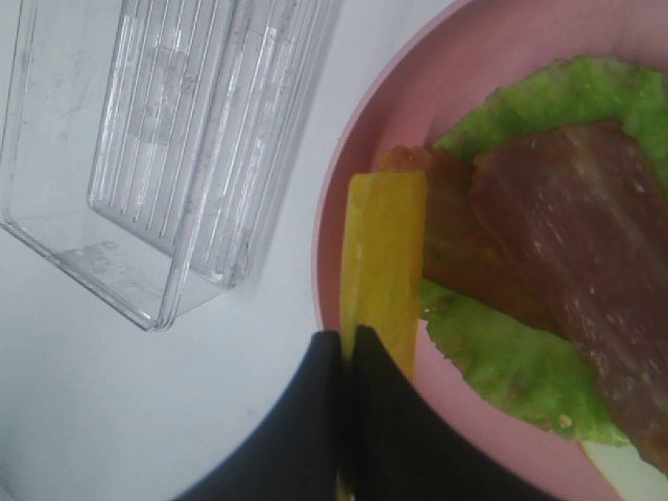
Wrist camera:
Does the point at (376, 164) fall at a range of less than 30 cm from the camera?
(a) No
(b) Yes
(b)
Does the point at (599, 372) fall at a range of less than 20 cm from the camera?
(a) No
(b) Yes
(b)
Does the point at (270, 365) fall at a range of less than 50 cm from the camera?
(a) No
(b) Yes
(b)
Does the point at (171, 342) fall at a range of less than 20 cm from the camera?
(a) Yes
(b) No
(b)
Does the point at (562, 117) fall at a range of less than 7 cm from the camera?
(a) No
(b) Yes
(a)
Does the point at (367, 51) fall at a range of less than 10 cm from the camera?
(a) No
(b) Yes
(a)
